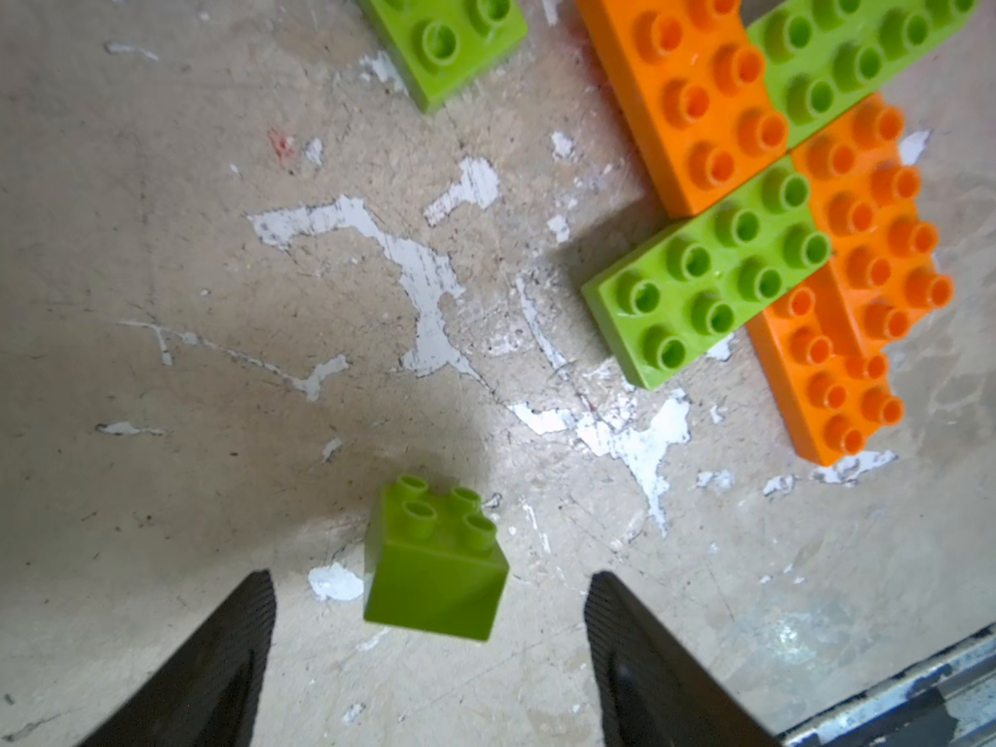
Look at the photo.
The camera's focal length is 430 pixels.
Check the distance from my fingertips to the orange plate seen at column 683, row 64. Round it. 5 inches
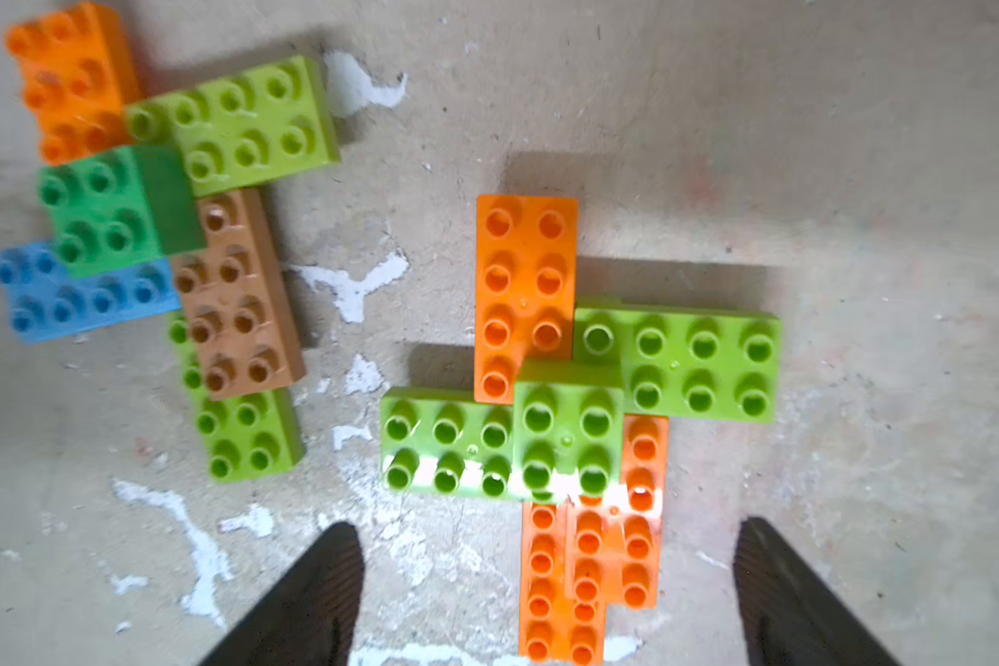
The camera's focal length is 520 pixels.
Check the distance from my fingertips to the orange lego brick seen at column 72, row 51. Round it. 8 inches
